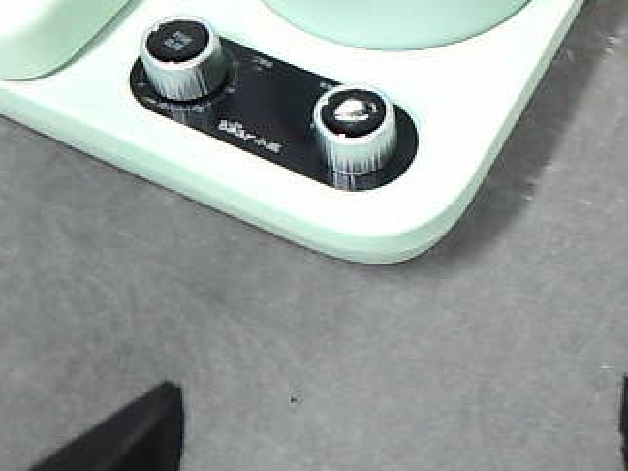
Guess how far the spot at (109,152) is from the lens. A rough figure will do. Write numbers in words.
three hundred ninety-two millimetres
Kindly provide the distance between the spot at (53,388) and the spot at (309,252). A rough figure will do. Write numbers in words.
one hundred twenty millimetres
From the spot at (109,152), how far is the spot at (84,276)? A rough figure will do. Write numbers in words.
fifty-eight millimetres
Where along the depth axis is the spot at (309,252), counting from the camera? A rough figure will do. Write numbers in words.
four hundred millimetres
